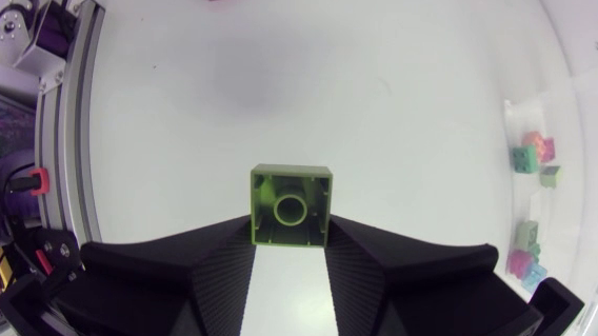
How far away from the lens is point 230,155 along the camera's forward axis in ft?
0.64

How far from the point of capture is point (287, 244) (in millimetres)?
92

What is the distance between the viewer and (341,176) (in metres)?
0.20

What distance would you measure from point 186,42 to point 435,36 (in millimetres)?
265

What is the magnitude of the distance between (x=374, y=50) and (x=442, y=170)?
134 millimetres

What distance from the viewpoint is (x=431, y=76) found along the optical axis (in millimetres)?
205

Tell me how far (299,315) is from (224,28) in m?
0.28

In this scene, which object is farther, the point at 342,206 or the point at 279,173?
the point at 342,206

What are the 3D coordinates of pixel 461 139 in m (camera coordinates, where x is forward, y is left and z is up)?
(0.207, -0.170, 0.027)

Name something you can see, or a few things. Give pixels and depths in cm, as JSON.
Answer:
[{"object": "lime green brick", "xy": [291, 205], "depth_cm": 9.5}]

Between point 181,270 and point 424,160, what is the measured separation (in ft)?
0.72

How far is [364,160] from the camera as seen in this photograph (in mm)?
201

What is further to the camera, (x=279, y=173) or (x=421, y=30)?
(x=421, y=30)

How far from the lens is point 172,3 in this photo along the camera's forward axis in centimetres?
19.1

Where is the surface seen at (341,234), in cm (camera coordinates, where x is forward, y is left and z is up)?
(7.5, -1.4, -2.2)

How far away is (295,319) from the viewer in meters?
0.20

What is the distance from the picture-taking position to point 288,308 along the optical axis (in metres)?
0.20
